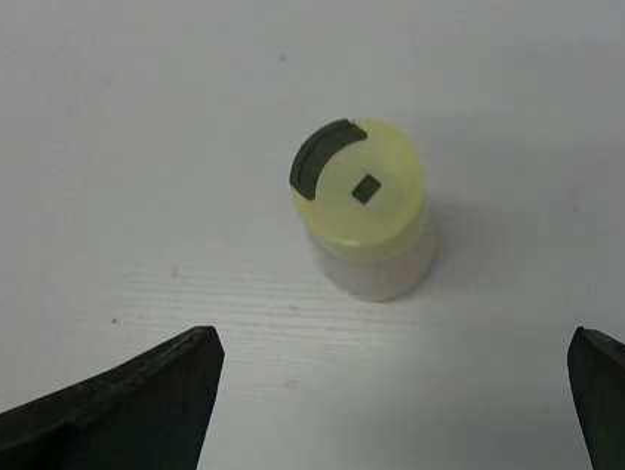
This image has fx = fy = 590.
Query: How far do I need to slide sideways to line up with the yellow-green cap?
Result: 1.2 cm to the left
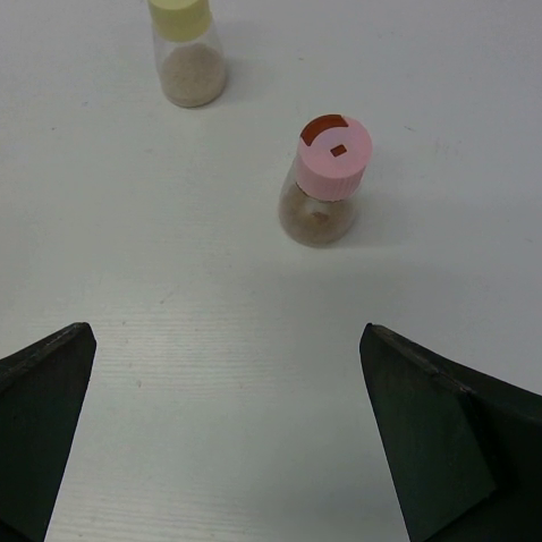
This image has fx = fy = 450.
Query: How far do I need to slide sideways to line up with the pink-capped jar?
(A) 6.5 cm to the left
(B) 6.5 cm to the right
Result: B
